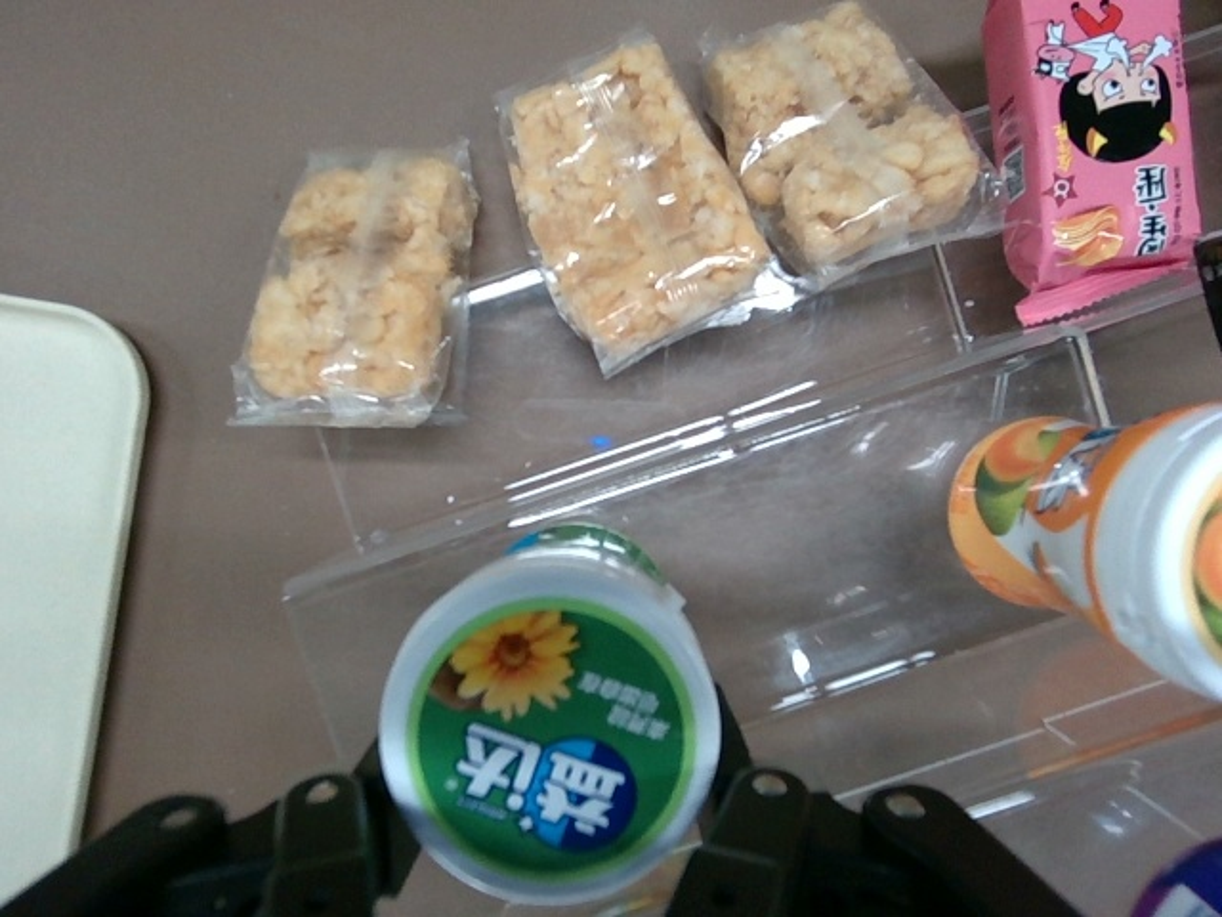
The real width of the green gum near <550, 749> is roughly 5 cm.
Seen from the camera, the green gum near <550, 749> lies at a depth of 12 cm.
